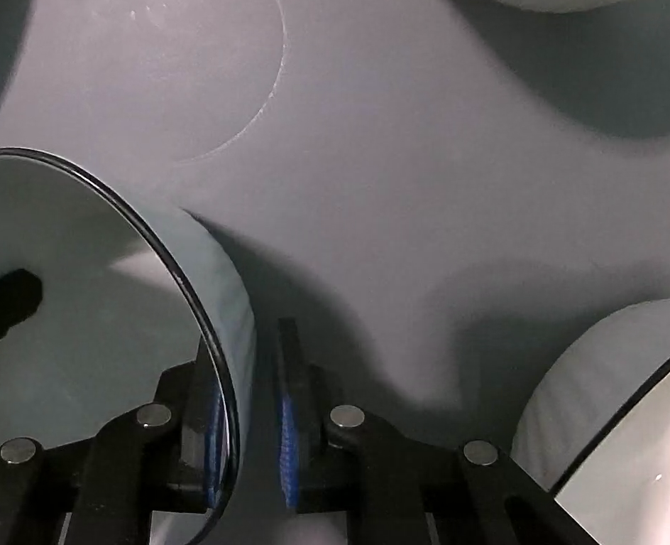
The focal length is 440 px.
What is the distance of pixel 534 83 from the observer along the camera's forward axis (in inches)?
4.76

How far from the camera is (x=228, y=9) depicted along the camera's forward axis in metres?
0.125

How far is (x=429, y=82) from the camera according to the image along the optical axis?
125 millimetres

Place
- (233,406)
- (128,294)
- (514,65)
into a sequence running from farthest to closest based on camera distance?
(128,294), (514,65), (233,406)

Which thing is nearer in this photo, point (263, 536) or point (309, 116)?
point (309, 116)

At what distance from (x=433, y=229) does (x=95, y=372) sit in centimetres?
13.5

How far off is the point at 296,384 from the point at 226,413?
18 mm

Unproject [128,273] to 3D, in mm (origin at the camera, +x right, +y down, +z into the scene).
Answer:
(-73, 1, 145)

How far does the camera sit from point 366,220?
135 millimetres

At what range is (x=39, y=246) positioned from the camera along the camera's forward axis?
131mm

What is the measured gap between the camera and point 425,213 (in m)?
0.133

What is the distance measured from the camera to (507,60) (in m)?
0.120

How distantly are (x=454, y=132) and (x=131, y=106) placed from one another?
4.30 inches

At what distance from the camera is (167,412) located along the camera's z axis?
3.25 inches

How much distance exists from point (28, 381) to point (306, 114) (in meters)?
0.144

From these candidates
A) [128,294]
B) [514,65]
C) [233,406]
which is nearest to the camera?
[233,406]

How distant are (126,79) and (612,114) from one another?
17.0cm

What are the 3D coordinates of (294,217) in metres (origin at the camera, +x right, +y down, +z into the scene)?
(-0.013, -0.017, 0.137)

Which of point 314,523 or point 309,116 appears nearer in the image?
point 309,116

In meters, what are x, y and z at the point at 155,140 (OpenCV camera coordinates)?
(-0.060, -0.045, 0.136)

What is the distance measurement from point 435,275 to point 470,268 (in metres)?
0.012

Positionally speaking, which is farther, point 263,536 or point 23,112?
point 263,536

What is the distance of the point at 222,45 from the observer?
0.127 metres
